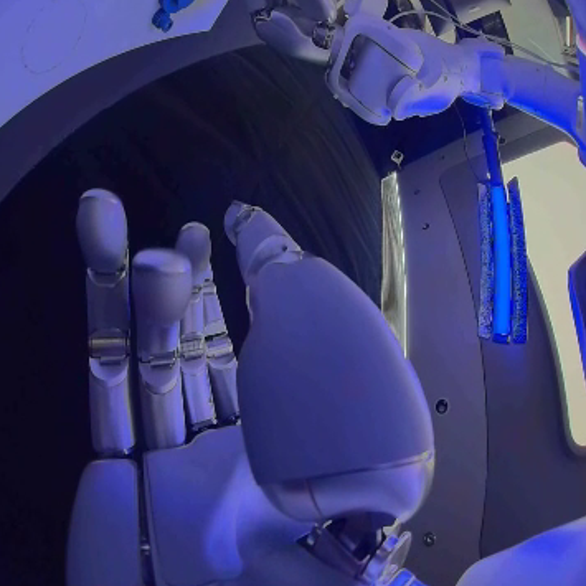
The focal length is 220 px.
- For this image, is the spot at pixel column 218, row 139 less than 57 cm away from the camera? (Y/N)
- N
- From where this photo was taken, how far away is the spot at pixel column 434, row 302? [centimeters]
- 158.9 cm or so.
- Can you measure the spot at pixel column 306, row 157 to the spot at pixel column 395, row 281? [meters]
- They're about 1.217 m apart.
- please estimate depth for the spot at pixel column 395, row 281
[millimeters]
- The camera is 1946 mm from the spot at pixel column 395, row 281.
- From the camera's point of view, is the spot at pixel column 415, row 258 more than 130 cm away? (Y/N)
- Y
